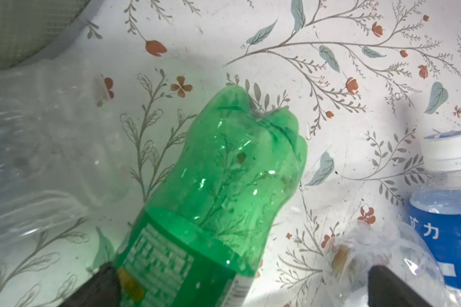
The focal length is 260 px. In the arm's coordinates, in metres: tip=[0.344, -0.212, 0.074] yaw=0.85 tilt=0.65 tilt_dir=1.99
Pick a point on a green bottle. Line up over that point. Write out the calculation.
Green bottle: at (218, 191)
Spot straight below the gripper: (243, 267)
Gap right in the picture: about -0.010 m
Gap up in the picture: about 0.028 m
Picture right, in the arm's axes = (cos(yaw), sin(yaw)) = (cos(0.85), sin(0.85)) = (0.660, 0.751)
Picture up, in the arm's axes = (-sin(yaw), cos(yaw)) = (-0.751, 0.660)
Move = gap right * picture right + gap up * picture up = -0.010 * (0.660, 0.751) + 0.028 * (-0.751, 0.660) = (-0.028, 0.011) m
Target = tip + move = (0.344, -0.212) + (-0.028, 0.011) = (0.316, -0.201) m
Distance to move = sqrt((-0.028)^2 + 0.011^2) = 0.030 m
Lined up already (within 0.02 m)? 0.030 >= 0.02, so no
